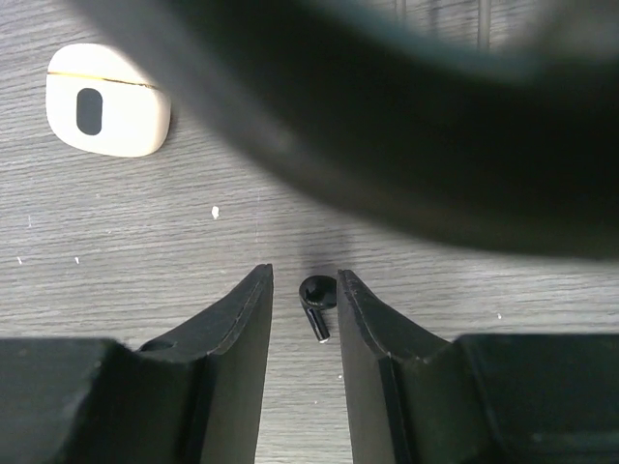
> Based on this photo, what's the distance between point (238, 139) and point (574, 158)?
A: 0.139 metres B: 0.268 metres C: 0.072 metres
A
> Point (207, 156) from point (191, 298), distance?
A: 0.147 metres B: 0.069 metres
B
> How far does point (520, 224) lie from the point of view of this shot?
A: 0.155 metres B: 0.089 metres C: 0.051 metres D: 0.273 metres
A
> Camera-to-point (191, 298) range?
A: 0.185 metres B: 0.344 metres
A
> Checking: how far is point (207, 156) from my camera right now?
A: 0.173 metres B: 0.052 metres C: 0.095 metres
A
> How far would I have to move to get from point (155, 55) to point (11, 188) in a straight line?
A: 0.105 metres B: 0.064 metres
A
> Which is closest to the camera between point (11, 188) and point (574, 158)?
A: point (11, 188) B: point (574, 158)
B
